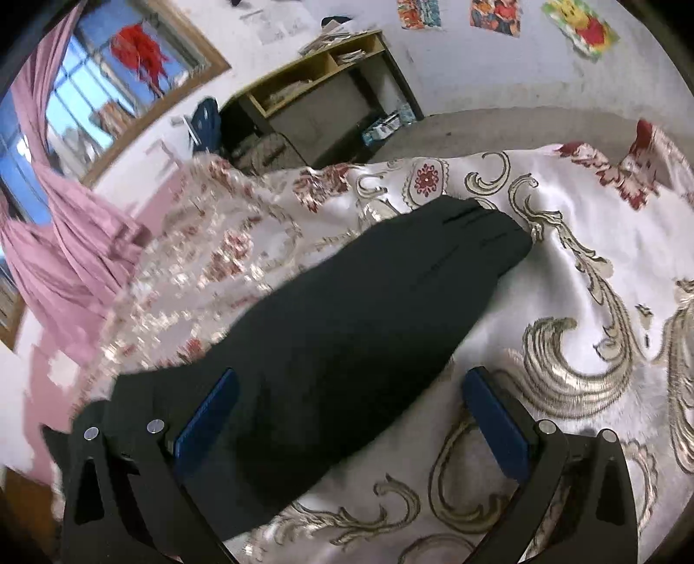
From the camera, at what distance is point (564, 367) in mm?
84

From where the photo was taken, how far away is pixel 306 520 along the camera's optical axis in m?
0.14

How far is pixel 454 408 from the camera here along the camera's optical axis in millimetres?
110

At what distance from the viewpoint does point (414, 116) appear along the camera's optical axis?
1556mm

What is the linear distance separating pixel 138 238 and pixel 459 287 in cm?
121.5

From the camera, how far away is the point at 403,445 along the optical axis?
11.8 centimetres

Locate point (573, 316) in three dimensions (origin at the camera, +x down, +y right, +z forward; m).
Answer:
(0.011, 0.111, 0.096)

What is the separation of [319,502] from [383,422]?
74 mm

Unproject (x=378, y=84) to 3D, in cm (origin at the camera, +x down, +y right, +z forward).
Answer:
(-148.2, 22.5, 145.2)

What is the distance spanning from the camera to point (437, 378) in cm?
12.5

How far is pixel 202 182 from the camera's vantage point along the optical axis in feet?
2.39

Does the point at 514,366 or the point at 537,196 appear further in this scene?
the point at 537,196

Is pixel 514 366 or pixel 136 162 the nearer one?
pixel 514 366

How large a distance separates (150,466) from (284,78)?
126.5 centimetres

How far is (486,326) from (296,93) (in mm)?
1158

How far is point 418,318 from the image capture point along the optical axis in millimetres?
138

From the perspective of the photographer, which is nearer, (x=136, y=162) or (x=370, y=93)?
(x=136, y=162)
